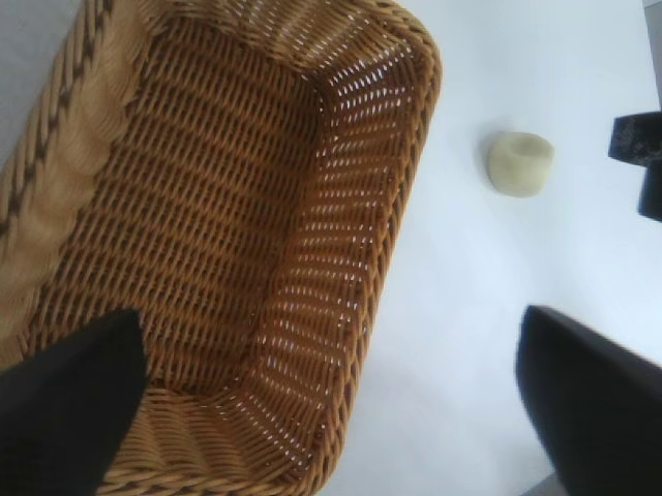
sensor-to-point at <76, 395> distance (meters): 0.094
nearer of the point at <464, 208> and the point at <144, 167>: point at <144, 167>
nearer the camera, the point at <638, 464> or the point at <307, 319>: point at <638, 464>
